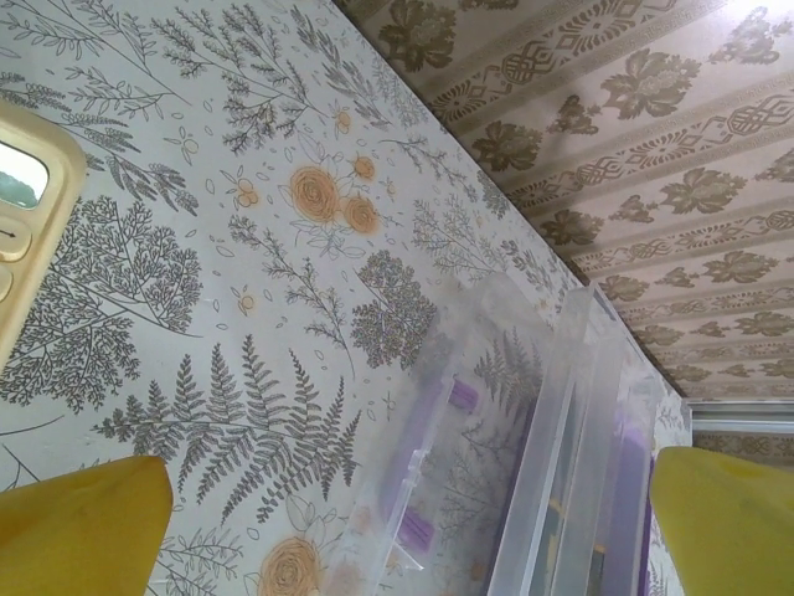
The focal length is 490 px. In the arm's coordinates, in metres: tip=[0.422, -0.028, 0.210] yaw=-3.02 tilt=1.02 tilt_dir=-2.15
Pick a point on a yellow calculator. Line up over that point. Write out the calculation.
Yellow calculator: pixel (25, 224)
Where the gripper would land: (111, 449)
Gap right in the picture ≈ -0.050 m
Gap up in the picture ≈ 0.092 m
Picture right, in the arm's axes = (cos(yaw), sin(yaw)) = (cos(-3.02), sin(-3.02)) = (-0.993, -0.121)
Picture up, in the arm's axes = (-sin(yaw), cos(yaw)) = (0.121, -0.993)
Move = gap right × picture right + gap up × picture up = -0.050 × (-0.993, -0.121) + 0.092 × (0.121, -0.993) = (0.061, -0.085) m
New position = tip + move = (0.422, -0.028) + (0.061, -0.085) = (0.483, -0.113) m
Length of the move = √(0.061² + (-0.085)²) = 0.105 m
Lined up to begin with (within 0.02 m)? 0.105 ≥ 0.02, so no
